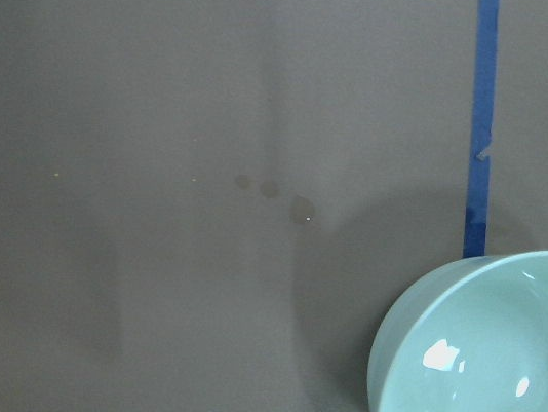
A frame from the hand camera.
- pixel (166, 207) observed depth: 18.6 centimetres
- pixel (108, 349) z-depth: 18.9 centimetres
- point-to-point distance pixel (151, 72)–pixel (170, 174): 3.9 centimetres
